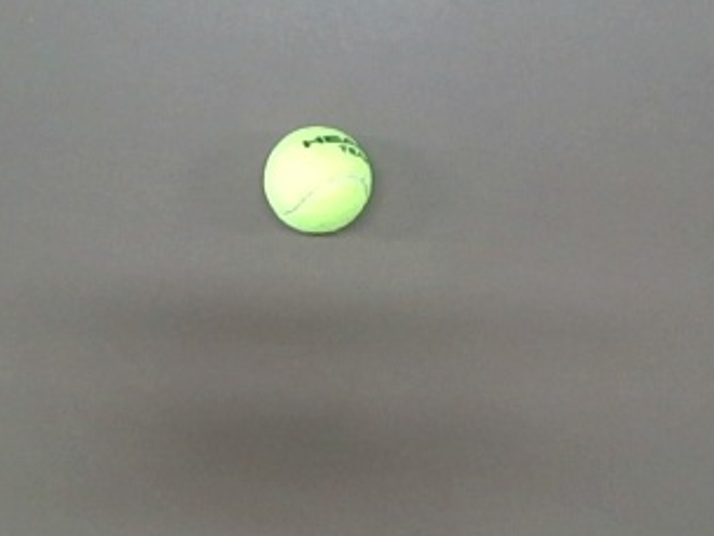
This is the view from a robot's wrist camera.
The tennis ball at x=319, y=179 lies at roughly 537 mm from the camera.
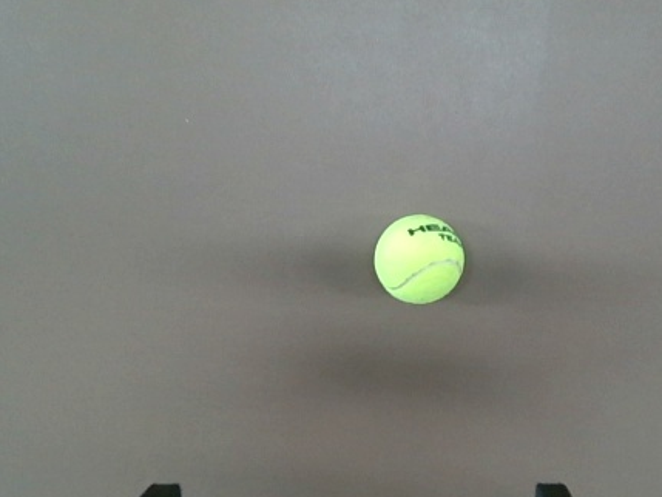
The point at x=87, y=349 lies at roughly 531 mm from the camera.
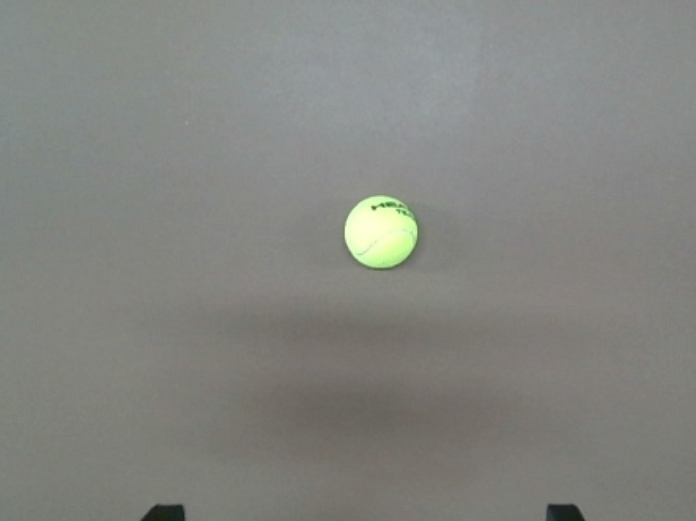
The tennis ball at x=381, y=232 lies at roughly 533 mm from the camera.
